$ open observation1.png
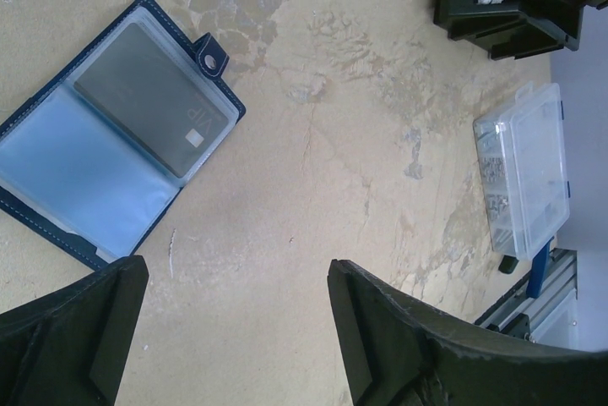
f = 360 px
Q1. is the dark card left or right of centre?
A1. left

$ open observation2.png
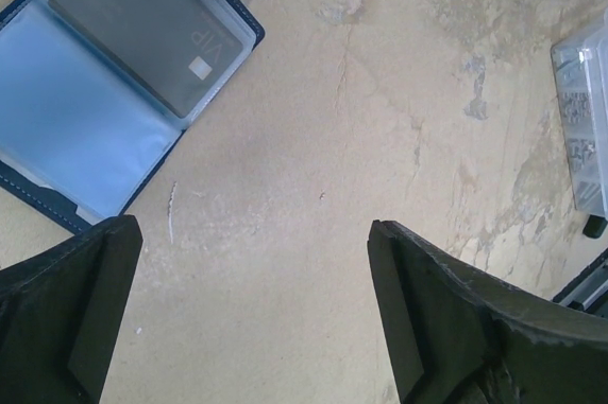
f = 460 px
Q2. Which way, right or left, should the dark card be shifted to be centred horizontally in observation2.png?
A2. right

